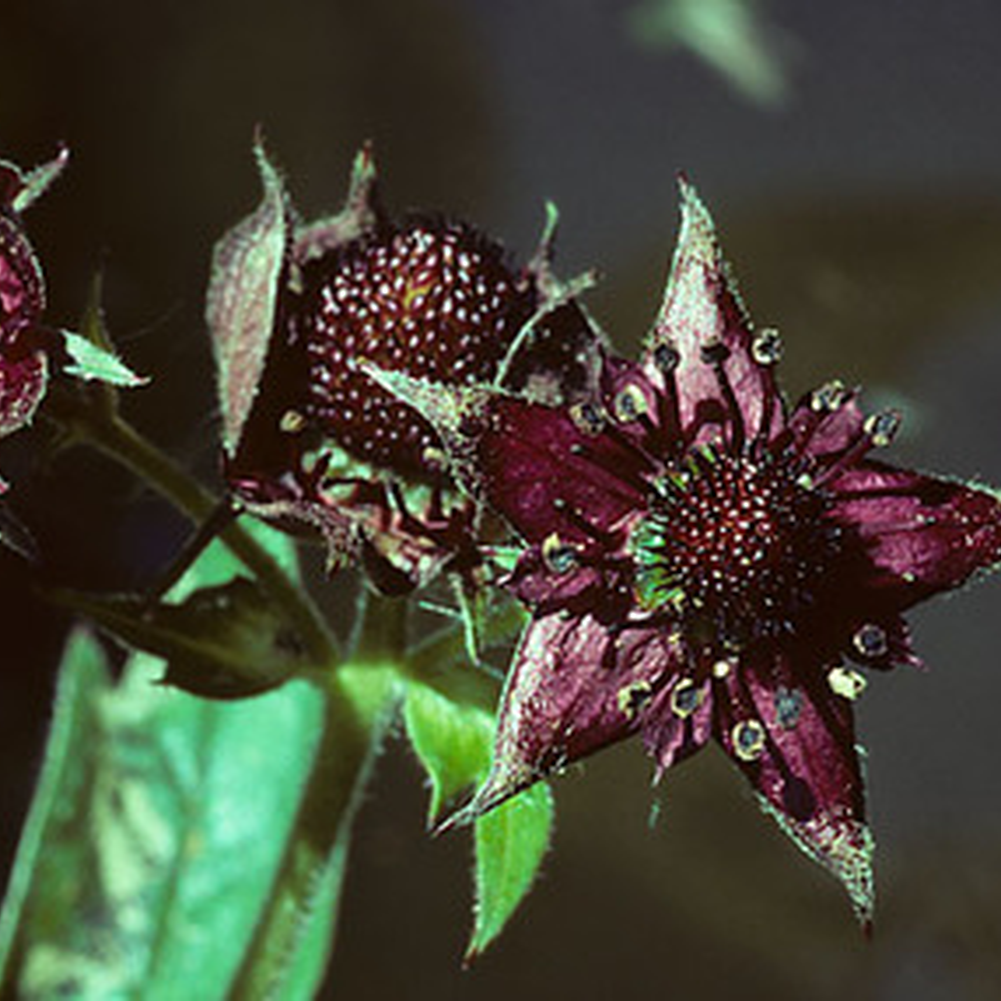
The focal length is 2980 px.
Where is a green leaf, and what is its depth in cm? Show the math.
Position in the image: (491, 831)
Endpoints: (428, 687), (516, 908)
Span in pixels = √((516 − 428)² + (908 − 687)²) = 238 px
Physical span ≈ 1.0 cm
Distance = focal length × physical span ÷ span in pixels = 2980 × 1.0 ÷ 238 = 12.5 cm
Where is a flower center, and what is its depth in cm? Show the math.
Position in the image: (404, 330)
Endpoints: (323, 425), (484, 236)
Span in pixels = √((484 − 323)² + (425 − 236)²) = 248 px
Physical span ≈ 1.0 cm
Distance = focal length × physical span ÷ span in pixels = 2980 × 1.0 ÷ 248 = 12.0 cm
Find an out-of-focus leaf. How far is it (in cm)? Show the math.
Position in the image: (204, 638)
Endpoints: (50, 593), (306, 659)
Span in pixels = √((306 − 50)² + (659 − 593)²) = 264 px
Physical span ≈ 1.2 cm
Distance = focal length × physical span ÷ span in pixels = 2980 × 1.2 ÷ 264 = 13.5 cm
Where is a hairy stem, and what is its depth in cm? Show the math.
Position in the image: (201, 512)
Endpoints: (78, 414), (341, 656)
Span in pixels = √((341 − 78)² + (656 − 414)²) = 357 px
Physical span ≈ 1.6 cm
Distance = focal length × physical span ÷ span in pixels = 2980 × 1.6 ÷ 357 = 13.4 cm
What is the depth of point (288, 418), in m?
0.124
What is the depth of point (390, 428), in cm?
12.5
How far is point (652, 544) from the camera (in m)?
0.119
